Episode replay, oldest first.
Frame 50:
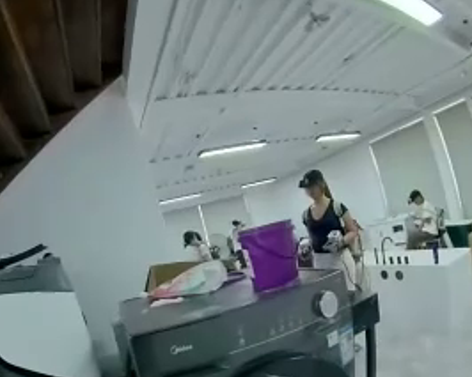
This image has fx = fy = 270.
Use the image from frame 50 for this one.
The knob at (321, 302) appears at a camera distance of 0.66 m.
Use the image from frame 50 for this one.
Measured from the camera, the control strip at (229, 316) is 0.56 m away.
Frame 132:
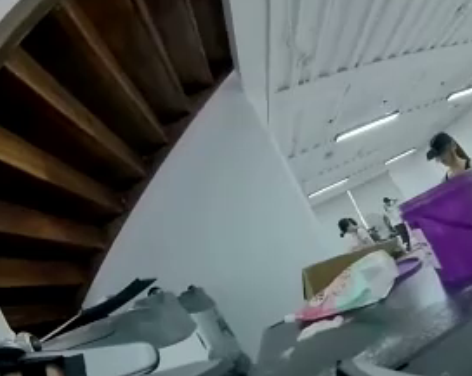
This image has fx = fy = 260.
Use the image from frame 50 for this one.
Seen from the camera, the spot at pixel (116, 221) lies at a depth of 1.82 m.
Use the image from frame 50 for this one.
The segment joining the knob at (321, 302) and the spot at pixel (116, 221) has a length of 1.57 m.
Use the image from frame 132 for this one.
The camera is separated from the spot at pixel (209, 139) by 1.92 m.
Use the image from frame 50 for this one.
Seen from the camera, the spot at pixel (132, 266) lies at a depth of 1.79 m.
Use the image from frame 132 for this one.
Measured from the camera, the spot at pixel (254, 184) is 1.82 m away.
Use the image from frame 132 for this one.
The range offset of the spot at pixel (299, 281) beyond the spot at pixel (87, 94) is 0.33 m.
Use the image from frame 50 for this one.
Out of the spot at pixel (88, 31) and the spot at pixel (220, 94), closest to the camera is the spot at pixel (88, 31).
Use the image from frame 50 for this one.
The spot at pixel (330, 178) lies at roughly 5.88 m from the camera.
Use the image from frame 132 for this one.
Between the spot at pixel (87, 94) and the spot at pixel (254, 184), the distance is 1.11 m.
